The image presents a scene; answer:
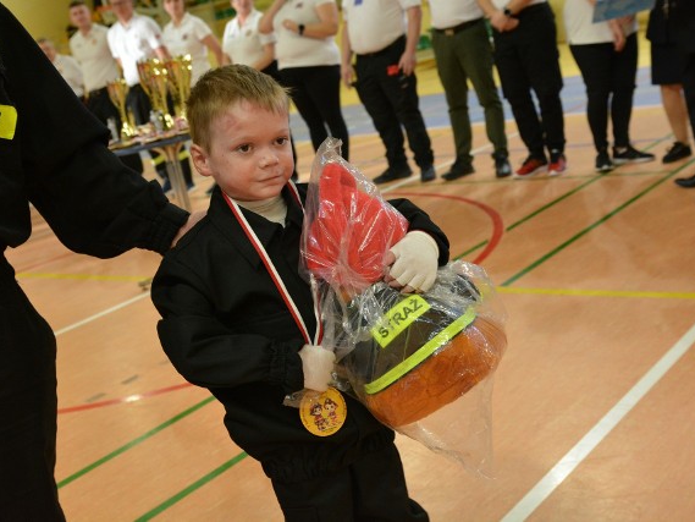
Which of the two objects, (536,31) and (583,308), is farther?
(536,31)

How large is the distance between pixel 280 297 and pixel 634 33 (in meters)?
4.55

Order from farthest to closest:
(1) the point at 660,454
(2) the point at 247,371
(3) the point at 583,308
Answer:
(3) the point at 583,308 → (1) the point at 660,454 → (2) the point at 247,371

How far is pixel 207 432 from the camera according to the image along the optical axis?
310 cm

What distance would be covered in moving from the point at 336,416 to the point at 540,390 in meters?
1.45

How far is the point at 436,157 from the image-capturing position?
8.02m

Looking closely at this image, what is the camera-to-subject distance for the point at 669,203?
4.69m

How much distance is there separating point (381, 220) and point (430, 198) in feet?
15.0

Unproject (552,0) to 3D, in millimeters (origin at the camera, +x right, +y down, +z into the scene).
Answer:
(3873, -4910, 15823)

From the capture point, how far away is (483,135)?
8.56 metres

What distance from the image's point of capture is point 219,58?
26.7 ft

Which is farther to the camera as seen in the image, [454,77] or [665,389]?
[454,77]

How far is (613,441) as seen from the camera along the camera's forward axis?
8.10ft

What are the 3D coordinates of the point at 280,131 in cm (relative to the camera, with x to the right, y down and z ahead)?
(-13, -25, 163)

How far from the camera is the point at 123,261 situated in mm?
6389

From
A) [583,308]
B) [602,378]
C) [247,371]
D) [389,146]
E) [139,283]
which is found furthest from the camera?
[389,146]

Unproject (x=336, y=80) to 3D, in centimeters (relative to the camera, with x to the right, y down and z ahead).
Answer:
(-9, -146, 678)

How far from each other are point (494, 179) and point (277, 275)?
4940 mm

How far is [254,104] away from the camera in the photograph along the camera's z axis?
5.25ft

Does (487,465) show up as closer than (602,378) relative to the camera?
Yes

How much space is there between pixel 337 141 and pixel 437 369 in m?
0.54

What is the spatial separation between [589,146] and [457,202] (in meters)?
1.74

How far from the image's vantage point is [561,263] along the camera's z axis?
4.13m
